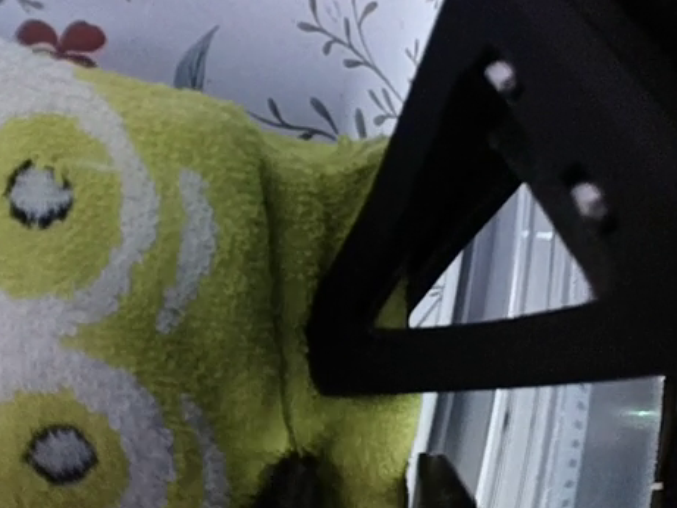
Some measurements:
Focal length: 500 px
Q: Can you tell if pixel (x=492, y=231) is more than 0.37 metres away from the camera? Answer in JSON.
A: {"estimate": false}
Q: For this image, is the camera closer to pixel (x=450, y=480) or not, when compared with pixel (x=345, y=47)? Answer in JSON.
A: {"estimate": true}
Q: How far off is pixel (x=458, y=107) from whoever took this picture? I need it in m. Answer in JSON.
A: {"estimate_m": 0.067}
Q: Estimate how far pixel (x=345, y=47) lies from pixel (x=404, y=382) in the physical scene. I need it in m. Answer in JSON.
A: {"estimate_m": 0.090}
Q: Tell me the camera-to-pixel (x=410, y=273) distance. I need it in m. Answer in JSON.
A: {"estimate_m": 0.095}
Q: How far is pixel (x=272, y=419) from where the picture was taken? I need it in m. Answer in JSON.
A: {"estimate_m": 0.088}
